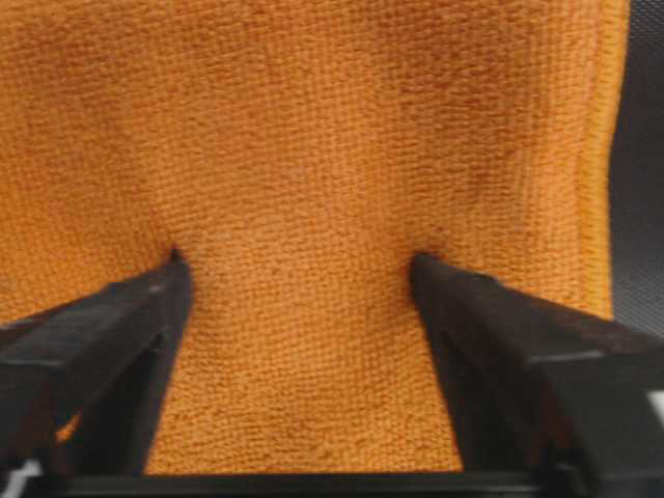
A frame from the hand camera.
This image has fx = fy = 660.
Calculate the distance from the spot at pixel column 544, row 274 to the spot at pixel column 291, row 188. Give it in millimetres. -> 62
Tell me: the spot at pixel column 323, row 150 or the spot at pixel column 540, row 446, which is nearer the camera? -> spot at pixel column 540, row 446
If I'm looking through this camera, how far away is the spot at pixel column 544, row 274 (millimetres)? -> 154
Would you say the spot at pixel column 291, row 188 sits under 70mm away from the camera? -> No.
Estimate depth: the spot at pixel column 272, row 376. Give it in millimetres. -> 167
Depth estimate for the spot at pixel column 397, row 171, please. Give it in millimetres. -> 153
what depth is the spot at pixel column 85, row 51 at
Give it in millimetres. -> 146
